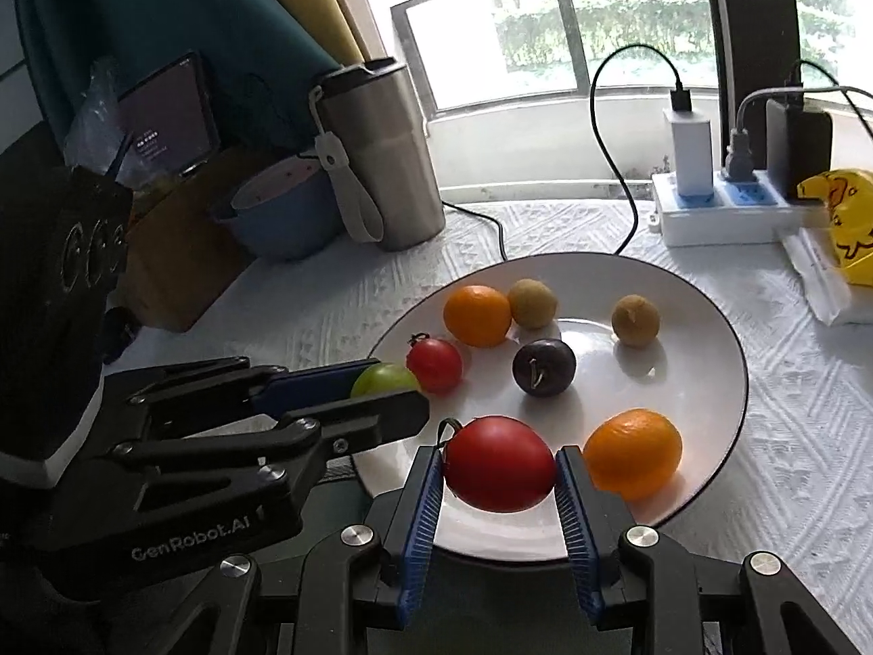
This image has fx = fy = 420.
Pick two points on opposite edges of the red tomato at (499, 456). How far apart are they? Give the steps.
Real size ≈ 2.9 cm
Endpoints: (499, 415), (499, 513)
Apparent size = 513 - 415 = 98 px
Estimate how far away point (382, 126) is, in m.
0.274
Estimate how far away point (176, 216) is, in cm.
32.2
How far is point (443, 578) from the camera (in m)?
0.146
